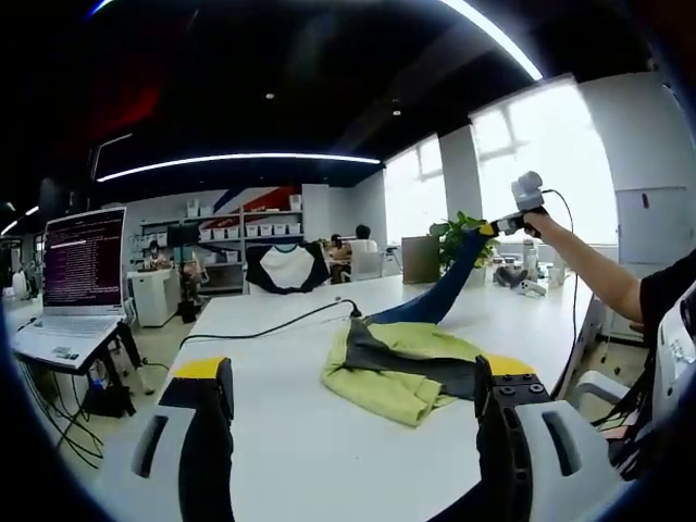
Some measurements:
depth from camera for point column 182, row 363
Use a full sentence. The z-distance from the camera to point column 182, row 363 is 1.2 feet.
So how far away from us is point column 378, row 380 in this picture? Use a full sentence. In this image, the depth of point column 378, row 380 is roughly 1.1 feet.
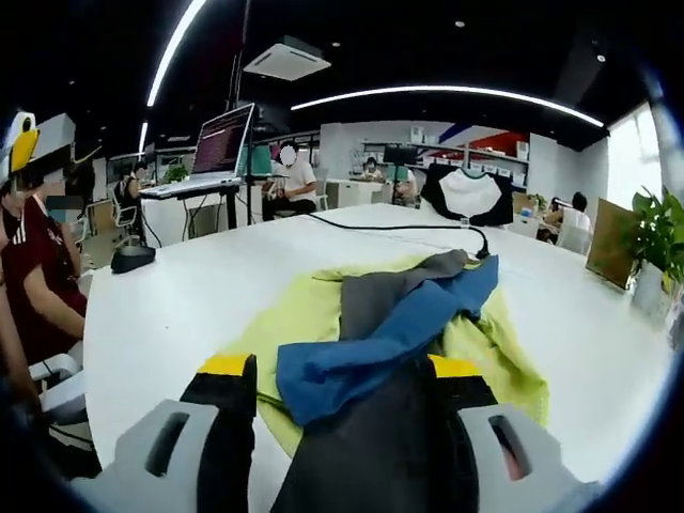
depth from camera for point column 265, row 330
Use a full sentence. The z-distance from the camera to point column 265, row 330 is 0.6 feet.
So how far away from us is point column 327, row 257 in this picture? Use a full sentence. In this image, the depth of point column 327, row 257 is roughly 1.2 feet.
